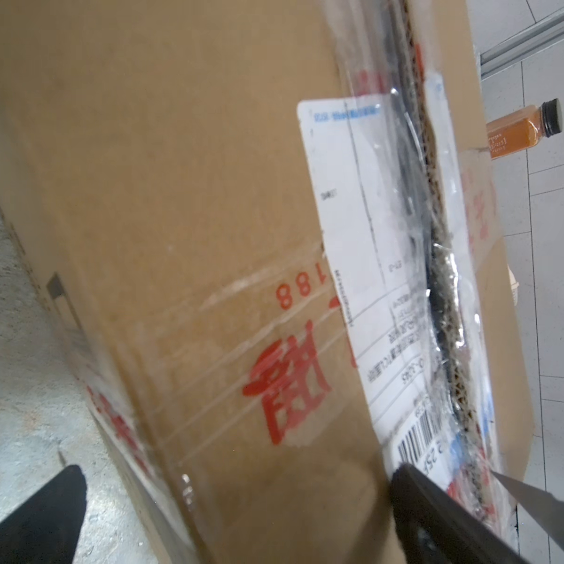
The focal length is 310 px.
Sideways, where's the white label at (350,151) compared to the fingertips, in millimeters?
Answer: 33mm right.
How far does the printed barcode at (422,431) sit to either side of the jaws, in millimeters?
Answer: 62mm right.
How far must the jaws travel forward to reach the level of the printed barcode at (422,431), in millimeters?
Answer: ~12mm.
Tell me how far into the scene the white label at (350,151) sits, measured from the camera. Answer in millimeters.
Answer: ~87mm.
